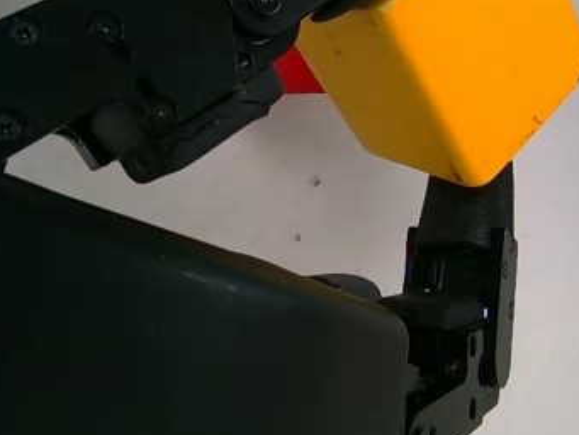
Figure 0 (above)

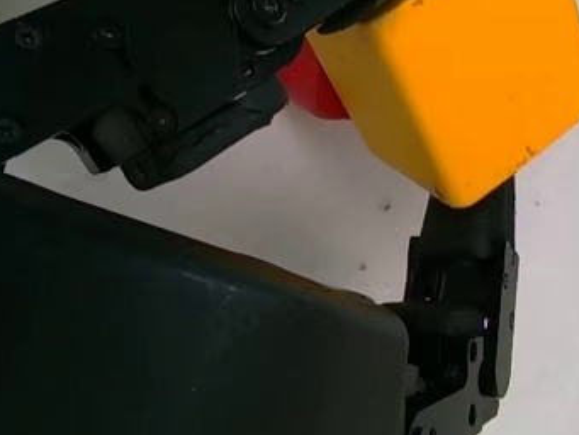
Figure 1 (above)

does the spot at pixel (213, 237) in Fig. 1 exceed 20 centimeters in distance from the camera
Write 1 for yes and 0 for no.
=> 1
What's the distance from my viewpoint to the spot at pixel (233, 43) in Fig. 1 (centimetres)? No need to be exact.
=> It's roughly 9 centimeters from the lens.
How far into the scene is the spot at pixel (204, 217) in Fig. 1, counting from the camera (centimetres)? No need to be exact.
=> That's 24 centimeters.
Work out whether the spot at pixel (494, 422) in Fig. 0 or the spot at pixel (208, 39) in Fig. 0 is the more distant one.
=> The spot at pixel (494, 422) in Fig. 0, I'd say.
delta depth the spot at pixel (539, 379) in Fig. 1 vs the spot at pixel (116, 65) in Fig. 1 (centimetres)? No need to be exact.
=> The spot at pixel (539, 379) in Fig. 1 sits 24 centimeters further back.
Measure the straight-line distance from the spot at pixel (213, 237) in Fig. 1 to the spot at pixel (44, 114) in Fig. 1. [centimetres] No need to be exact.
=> Looks like 17 centimeters.
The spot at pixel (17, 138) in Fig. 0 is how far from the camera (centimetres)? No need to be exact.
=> That's 7 centimeters.
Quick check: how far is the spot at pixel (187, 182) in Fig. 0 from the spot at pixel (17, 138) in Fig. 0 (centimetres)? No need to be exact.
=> 20 centimeters or so.
